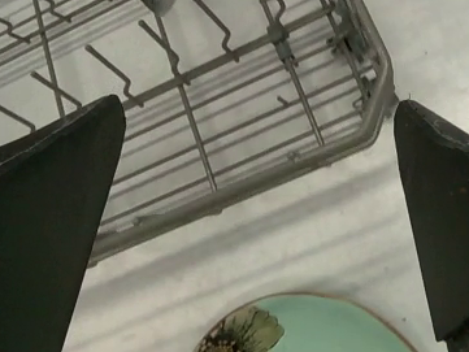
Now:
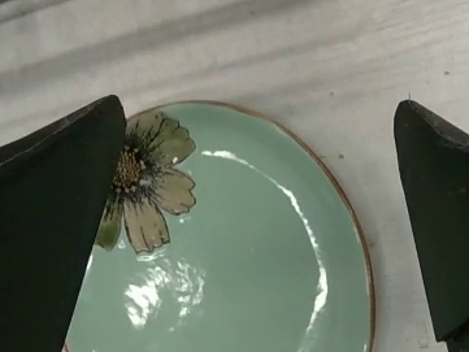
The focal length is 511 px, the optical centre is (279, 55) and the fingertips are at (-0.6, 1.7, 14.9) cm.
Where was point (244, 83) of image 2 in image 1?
[314, 270]
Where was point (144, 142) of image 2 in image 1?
[239, 334]
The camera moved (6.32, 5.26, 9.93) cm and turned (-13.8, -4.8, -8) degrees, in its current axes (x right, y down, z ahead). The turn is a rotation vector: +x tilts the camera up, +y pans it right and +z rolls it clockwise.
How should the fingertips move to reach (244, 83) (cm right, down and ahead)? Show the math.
In image 1: (314, 270)
Lens distortion: small
With the camera's turn undone = (314, 270) rotated by (13.8, 4.8, 8) degrees = (333, 143)
Parallax in x = 333 - 244 = 89 px
Pixels from centre = 333 - 279 = 54 px
Depth = (focal length * move right - pixels from centre * move ahead) / parallax = (511 * 6.32 - 54 * 9.93) / 89 = (3229.52 - 536.22) / 89 = 2693.3 / 89 = 30.3 cm
Right of the camera = (x - centre x) * depth / focal length = (244 - 279) * 30.3 / 511 = -2.1 cm
Down from the camera = (y - centre y) * depth / focal length = (83 - 55) * 30.3 / 511 = 1.7 cm
From the fingertips = (right, down, depth) - fingertips = (-2.1, 1.7, 30.3) - (-0.6, 1.7, 14.9) = (-1.5, 0.0, 15.4) cm
Would the fingertips close on that exact spot? no
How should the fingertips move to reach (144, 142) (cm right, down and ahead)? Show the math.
In image 1: (239, 334)
Lens distortion: small
With the camera's turn undone = (239, 334) rotated by (13.8, 4.8, 8) degrees = (257, 185)
Parallax in x = 257 - 144 = 113 px
Pixels from centre = 257 - 279 = -22 px
Depth = (focal length * move right - pixels from centre * move ahead) / parallax = (511 * 6.32 - (-22) * 9.93) / 113 = (3229.52 - (-218.46)) / 113 = 3447.98 / 113 = 30.5 cm
Right of the camera = (x - centre x) * depth / focal length = (144 - 279) * 30.5 / 511 = -8.1 cm
Down from the camera = (y - centre y) * depth / focal length = (142 - 55) * 30.5 / 511 = 5.2 cm
From the fingertips = (right, down, depth) - fingertips = (-8.1, 5.2, 30.5) - (-0.6, 1.7, 14.9) = (-7.5, 3.5, 15.6) cm
Would the fingertips close on that exact spot? no
